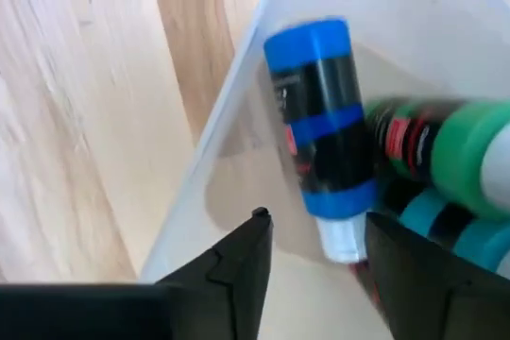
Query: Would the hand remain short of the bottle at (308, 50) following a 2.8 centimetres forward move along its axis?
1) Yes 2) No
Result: 2)
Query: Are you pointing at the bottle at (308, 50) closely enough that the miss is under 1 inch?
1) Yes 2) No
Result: 2)
